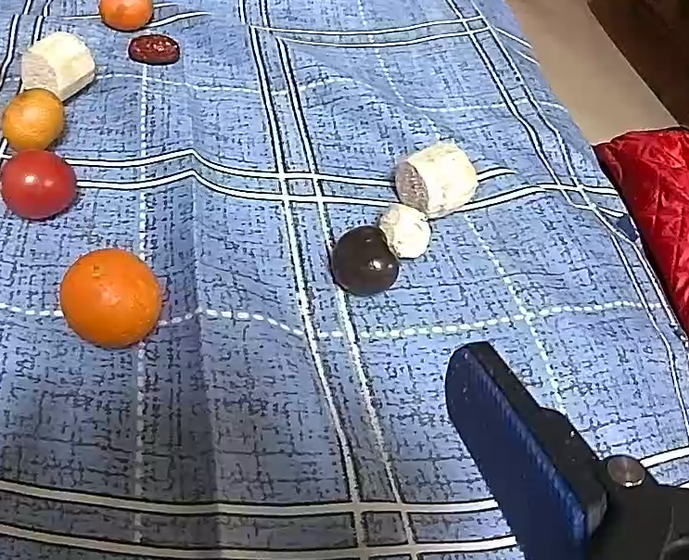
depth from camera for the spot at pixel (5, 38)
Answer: 283 millimetres
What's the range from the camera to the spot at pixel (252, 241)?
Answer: 238 millimetres
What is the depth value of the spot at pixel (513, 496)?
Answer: 87 millimetres
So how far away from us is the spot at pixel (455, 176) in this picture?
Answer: 254 millimetres
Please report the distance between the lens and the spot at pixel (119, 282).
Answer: 178 millimetres
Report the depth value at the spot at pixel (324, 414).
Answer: 191 millimetres
